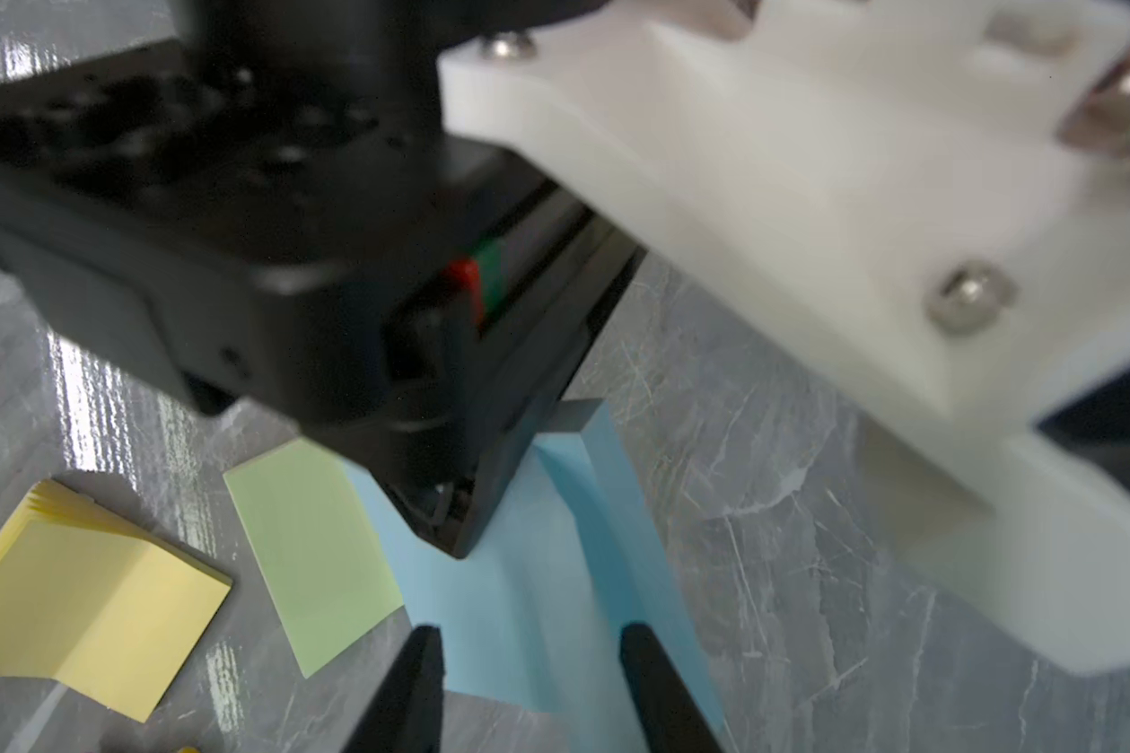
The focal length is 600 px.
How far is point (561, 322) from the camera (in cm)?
8.4
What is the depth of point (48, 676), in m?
0.22
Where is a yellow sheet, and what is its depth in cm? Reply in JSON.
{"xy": [81, 603], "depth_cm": 21.6}
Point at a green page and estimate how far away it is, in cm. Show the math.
Position in the image: (296, 502)
Opposite edges: (275, 450), (354, 641)
Apparent size = √((354 − 275)² + (641 − 450)²) = 207 px
Actual size ≈ 7.7 cm
Depth = focal length × actual size / apparent size = 600 × 7.7 / 207 = 22.3 cm
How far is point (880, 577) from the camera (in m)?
0.33
